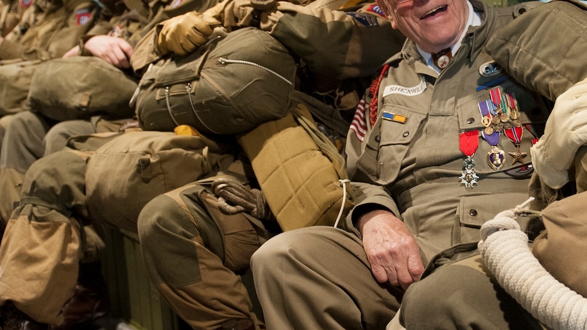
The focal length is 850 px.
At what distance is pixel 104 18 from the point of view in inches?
194

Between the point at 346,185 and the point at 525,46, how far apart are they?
680 millimetres

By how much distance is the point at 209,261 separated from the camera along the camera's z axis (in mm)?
2615

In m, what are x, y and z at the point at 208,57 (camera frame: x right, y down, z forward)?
(-0.29, -0.37, 2.95)

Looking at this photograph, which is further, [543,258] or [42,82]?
[42,82]

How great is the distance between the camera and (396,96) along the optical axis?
7.99 feet

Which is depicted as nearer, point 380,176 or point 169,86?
point 380,176

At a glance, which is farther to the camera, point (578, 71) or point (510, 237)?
point (578, 71)

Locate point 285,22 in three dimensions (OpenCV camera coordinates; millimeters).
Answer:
(-23, -477, 2853)

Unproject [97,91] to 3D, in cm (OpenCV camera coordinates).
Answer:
(-85, -32, 382)

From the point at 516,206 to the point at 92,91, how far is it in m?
2.30

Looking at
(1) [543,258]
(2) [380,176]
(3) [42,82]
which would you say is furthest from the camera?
(3) [42,82]

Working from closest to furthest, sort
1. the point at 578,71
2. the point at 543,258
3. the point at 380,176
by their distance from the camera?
the point at 543,258 < the point at 578,71 < the point at 380,176

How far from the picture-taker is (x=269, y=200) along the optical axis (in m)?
2.69

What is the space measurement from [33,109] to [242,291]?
1880 mm

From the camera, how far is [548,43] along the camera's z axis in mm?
2098

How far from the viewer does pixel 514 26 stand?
220cm

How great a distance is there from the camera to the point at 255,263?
7.26 ft

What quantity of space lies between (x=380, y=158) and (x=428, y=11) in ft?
1.44

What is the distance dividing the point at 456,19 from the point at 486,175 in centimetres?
46

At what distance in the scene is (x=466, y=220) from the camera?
84.5 inches

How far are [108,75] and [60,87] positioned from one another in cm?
21

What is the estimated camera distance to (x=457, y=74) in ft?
7.71
